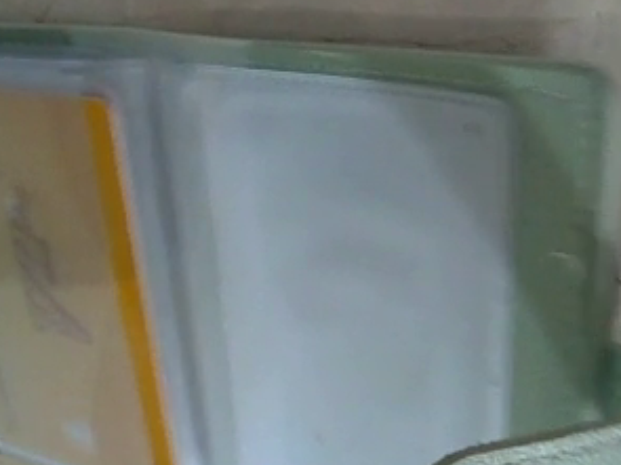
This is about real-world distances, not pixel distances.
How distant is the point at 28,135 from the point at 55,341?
0.147ft

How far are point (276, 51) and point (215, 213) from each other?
0.030 meters

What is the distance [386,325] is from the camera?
0.135m

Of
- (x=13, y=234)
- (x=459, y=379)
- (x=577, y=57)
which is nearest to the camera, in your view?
(x=577, y=57)

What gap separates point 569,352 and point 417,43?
52mm

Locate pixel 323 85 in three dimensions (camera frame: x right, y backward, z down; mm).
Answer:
(2, -127, -22)

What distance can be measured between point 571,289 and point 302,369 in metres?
0.052

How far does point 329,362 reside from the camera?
0.144 metres

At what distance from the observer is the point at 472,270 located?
0.125 metres

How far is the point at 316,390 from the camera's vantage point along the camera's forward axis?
14.7cm

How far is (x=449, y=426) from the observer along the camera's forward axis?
0.136m

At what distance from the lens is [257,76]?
0.133 metres

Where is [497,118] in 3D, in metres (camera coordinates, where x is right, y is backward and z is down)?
(0.027, -0.116, -0.016)

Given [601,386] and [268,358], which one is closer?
[601,386]

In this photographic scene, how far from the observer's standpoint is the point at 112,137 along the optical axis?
0.500ft

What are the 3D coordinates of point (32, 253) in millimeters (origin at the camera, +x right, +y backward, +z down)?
(-56, -175, 4)

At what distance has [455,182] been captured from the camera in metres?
0.121

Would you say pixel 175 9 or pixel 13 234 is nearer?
pixel 175 9

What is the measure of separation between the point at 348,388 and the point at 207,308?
3.0 cm

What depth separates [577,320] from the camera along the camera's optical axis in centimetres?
12.0

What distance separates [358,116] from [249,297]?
0.134 ft

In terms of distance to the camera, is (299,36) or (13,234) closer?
(299,36)

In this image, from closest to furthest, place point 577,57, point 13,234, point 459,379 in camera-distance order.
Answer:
point 577,57 < point 459,379 < point 13,234
